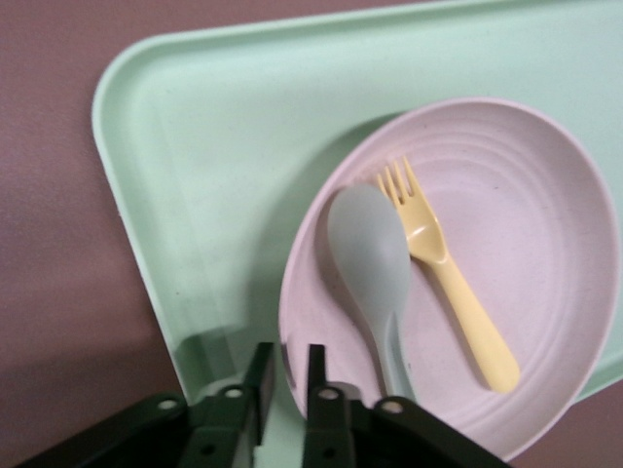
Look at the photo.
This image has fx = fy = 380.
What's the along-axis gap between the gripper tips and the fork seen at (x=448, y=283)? 3.4 centimetres from the fingertips.
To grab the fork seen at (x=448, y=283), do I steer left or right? From what I can see, right.
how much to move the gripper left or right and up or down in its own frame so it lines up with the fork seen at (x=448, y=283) Shift 7.9 centimetres to the right and 3.6 centimetres up.
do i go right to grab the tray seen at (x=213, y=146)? no
